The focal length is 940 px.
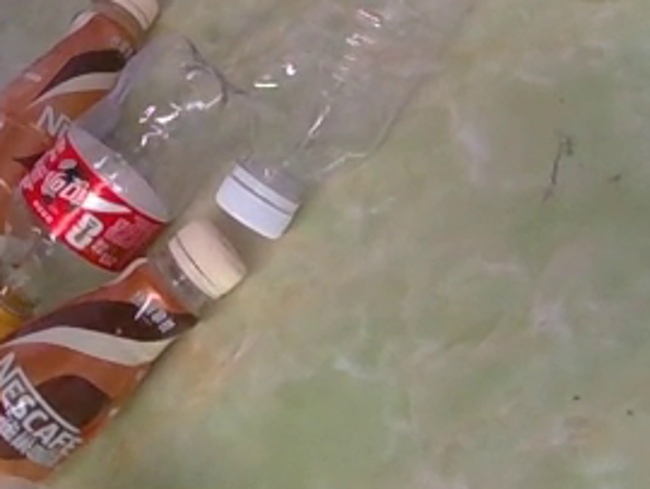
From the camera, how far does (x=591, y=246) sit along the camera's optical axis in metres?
0.328

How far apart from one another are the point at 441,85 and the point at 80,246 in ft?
0.549

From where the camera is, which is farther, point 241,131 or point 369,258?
point 241,131

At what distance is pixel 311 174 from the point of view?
0.394 meters

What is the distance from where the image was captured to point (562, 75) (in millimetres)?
360

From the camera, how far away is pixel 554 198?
34.2 cm

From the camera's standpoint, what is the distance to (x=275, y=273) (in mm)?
398

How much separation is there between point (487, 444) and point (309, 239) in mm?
117

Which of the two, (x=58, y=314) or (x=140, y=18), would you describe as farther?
(x=140, y=18)

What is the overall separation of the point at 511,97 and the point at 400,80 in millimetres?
47

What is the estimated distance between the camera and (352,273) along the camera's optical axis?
0.377 meters

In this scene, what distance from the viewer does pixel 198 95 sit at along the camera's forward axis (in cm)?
39.9

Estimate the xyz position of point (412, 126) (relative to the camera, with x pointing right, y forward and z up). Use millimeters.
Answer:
(37, 389, 50)

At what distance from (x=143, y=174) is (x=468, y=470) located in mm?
181

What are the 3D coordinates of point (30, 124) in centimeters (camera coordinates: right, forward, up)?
(-14.2, 44.7, 5.8)

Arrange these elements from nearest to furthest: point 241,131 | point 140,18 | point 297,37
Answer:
1. point 297,37
2. point 241,131
3. point 140,18

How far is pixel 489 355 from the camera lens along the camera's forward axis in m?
0.334

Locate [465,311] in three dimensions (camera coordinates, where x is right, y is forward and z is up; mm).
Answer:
(51, 345, -24)

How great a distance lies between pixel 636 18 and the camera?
35.1 centimetres

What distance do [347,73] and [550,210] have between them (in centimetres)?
9.5

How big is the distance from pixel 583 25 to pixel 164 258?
0.631 feet

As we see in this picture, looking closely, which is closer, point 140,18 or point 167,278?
point 167,278

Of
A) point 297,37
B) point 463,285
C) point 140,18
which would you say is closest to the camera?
point 463,285
